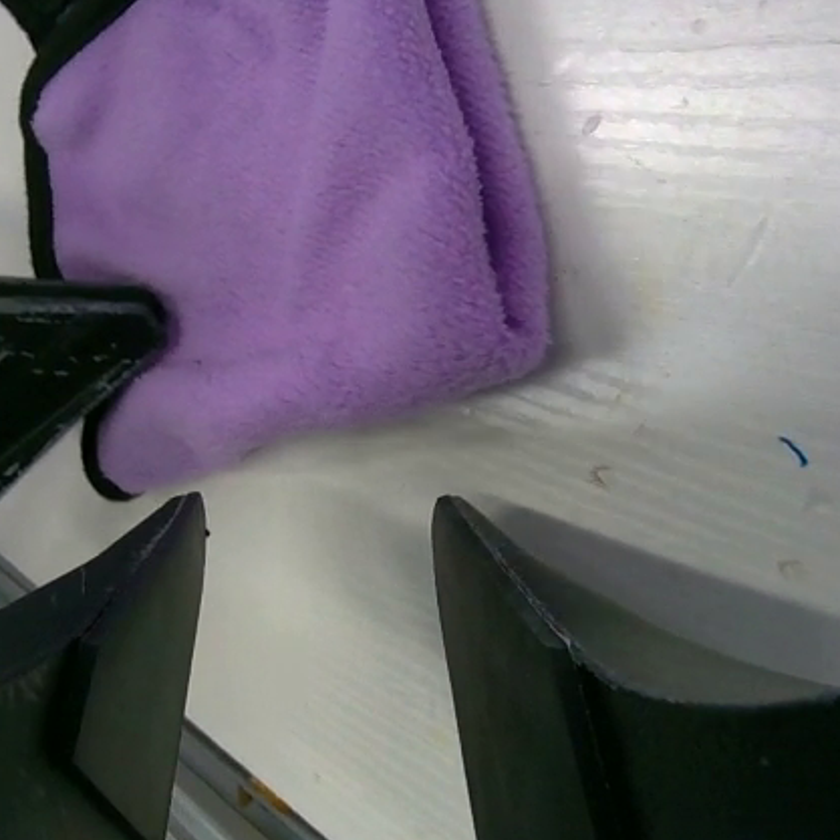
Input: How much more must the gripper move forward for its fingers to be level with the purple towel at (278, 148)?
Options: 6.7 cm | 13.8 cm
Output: 6.7 cm
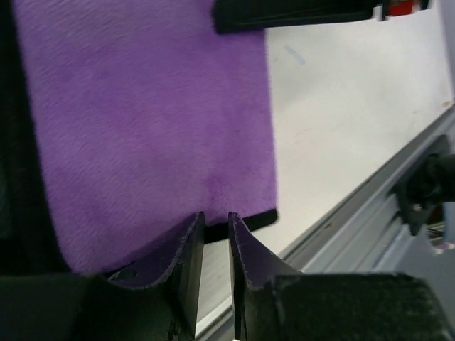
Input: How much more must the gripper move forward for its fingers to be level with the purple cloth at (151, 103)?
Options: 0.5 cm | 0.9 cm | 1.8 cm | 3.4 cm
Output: 3.4 cm
